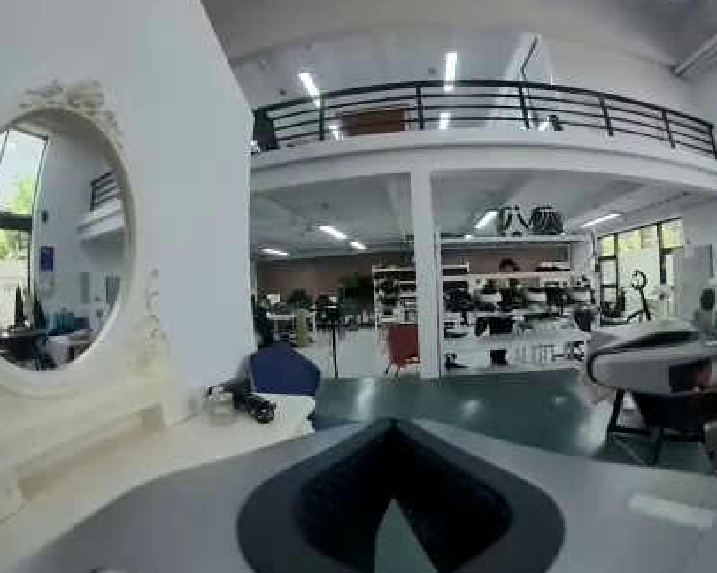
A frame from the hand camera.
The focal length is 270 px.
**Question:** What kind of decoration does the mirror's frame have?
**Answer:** Ornate carved scrollwork

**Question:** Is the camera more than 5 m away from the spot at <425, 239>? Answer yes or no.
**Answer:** No

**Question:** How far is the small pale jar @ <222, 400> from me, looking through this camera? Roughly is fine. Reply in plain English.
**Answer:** In this image, the depth of the small pale jar @ <222, 400> is roughly 0.6 m.

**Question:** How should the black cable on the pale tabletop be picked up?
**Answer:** Gather the whole bundle gently, without yanking

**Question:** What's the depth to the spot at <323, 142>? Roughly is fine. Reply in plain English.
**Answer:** The spot at <323, 142> lies at roughly 3.0 m from the camera.

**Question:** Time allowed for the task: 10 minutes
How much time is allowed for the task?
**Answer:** The task is allowed 10 minutes.

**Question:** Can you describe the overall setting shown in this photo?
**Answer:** It shows a large indoor workspace with white walls, a mezzanine level and long ceiling lights. A pale dressing table with an oval mirror stands on the left, while shelves, chairs and equipment fill the area further back.

